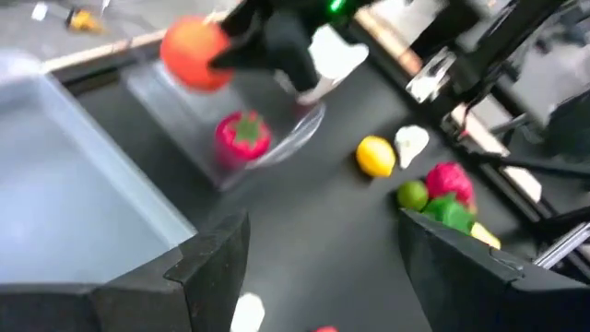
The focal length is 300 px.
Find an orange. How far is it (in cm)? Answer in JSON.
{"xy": [195, 40], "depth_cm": 29.4}
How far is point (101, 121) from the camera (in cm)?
34.7
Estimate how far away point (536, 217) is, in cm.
67.3
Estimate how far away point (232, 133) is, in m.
0.351
